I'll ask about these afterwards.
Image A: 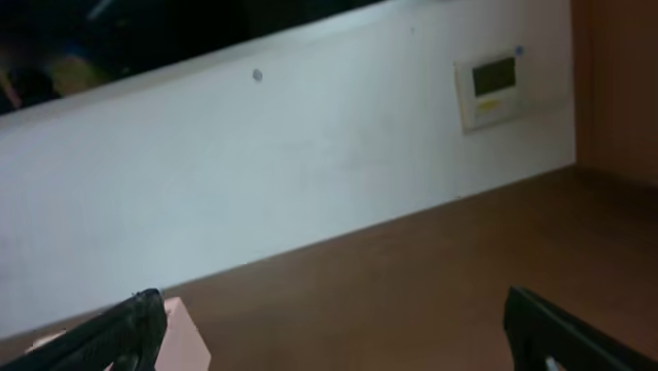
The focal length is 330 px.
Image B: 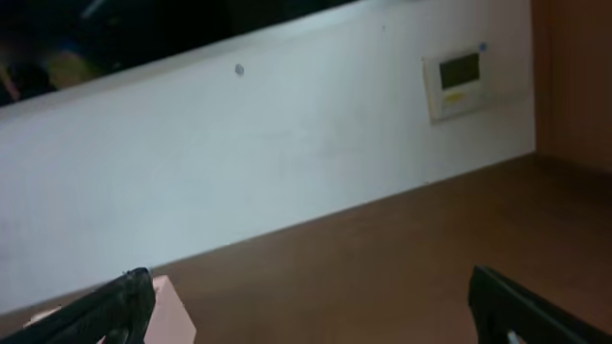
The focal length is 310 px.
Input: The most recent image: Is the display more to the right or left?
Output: Right
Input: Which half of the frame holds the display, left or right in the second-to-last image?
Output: Right
